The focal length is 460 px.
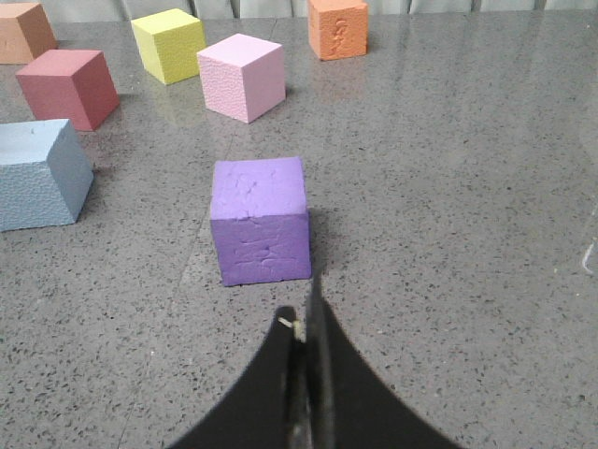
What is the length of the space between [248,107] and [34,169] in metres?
0.20

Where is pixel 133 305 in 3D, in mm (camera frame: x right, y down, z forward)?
(-105, 59, 297)

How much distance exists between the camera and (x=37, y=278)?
32.0 centimetres

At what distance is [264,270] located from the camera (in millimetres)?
297

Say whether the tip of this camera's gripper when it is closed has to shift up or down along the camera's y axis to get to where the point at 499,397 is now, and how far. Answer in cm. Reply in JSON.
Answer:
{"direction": "down", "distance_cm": 6.2}

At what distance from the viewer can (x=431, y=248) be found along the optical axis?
0.32 meters

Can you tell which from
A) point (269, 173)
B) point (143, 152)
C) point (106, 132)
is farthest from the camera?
point (106, 132)

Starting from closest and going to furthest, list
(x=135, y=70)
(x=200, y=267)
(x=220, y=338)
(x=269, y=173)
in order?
(x=220, y=338) → (x=269, y=173) → (x=200, y=267) → (x=135, y=70)

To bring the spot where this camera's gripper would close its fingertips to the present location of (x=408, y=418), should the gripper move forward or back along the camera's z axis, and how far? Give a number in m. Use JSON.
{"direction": "back", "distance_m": 0.049}

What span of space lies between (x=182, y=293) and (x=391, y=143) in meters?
0.23

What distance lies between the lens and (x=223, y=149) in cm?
43.2

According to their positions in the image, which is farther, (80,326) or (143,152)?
(143,152)

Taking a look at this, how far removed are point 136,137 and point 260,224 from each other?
0.793 ft

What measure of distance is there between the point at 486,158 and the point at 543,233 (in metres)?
0.09

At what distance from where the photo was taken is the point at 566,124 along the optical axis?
1.407 ft

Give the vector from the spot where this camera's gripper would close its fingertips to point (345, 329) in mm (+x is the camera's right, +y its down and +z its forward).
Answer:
(26, 37, 158)

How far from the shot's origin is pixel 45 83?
442 mm

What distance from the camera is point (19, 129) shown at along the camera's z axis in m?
0.36

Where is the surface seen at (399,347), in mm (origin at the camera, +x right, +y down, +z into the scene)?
(59, 76, 264)

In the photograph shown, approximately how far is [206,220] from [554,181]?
27.5 centimetres

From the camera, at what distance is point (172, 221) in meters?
0.36

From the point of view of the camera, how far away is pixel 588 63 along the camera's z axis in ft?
1.72

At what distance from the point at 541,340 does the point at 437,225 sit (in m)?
0.10

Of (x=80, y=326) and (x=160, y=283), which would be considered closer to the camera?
(x=80, y=326)

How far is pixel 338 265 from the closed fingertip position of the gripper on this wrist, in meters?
0.20

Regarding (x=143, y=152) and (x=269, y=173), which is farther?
(x=143, y=152)

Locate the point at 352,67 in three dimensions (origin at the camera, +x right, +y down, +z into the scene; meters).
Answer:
(0.068, -0.174, 0.551)
